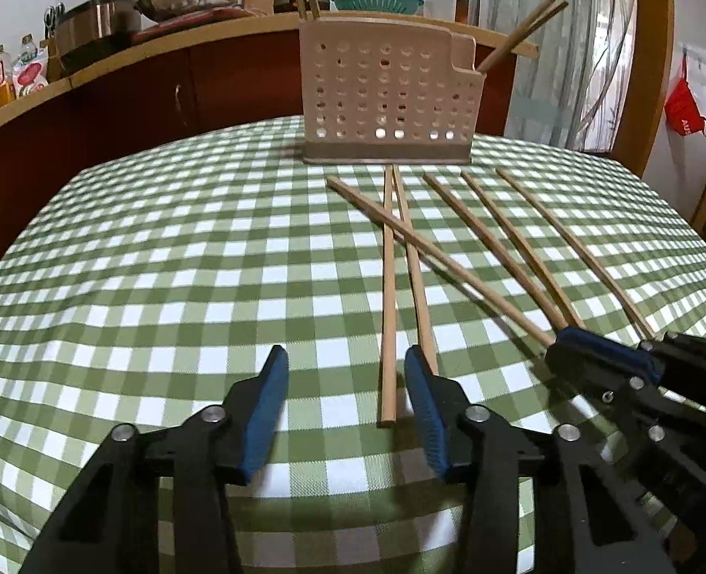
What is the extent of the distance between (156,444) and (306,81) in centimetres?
28.7

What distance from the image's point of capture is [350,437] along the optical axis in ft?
0.385

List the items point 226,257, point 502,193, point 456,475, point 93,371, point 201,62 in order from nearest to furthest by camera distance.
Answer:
point 456,475
point 93,371
point 226,257
point 502,193
point 201,62

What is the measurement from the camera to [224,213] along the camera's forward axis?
0.231 meters

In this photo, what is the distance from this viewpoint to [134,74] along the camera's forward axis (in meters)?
0.461

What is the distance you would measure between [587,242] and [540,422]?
19.3cm

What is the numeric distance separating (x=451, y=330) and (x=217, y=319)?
0.402 ft

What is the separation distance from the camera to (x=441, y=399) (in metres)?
0.088

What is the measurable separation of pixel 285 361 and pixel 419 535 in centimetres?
8.6

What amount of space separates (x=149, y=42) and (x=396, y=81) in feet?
1.979

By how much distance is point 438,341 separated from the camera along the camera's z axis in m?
0.152

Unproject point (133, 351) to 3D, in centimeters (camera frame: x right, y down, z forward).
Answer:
(-11.7, 3.6, 13.7)

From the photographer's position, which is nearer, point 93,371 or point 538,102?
point 93,371

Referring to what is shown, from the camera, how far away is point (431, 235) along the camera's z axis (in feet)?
0.712

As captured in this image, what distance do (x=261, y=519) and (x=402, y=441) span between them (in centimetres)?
6.4

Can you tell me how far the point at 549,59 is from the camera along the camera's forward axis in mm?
1091

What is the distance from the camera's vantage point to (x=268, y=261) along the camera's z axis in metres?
0.191

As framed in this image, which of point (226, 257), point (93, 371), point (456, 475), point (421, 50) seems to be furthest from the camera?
point (421, 50)

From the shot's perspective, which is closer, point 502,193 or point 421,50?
point 421,50

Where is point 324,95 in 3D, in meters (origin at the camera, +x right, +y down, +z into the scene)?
(-0.025, -0.174, 0.248)

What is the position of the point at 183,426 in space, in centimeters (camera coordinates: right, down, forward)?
(-4.5, 3.8, 7.0)

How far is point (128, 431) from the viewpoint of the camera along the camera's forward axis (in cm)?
6.3

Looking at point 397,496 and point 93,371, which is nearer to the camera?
point 397,496
